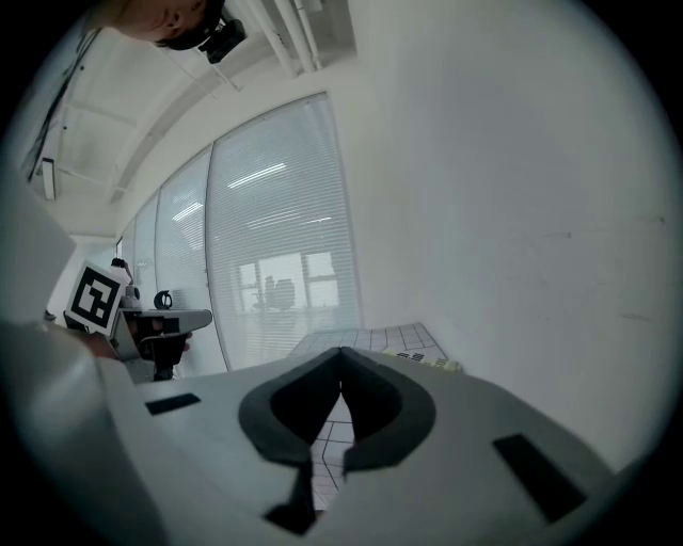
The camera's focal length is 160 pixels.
Compute the depth of the spot at pixel (331,307) in camera coordinates. Answer in cm. Digits only.
81.8

Give me the range from the camera to the spot at pixel (311,186). Answer in cm. Digits only.
81.6

So how far is the spot at pixel (393,242) from the spot at pixel (331,307)? Answer in cm. Digits only.
44.9

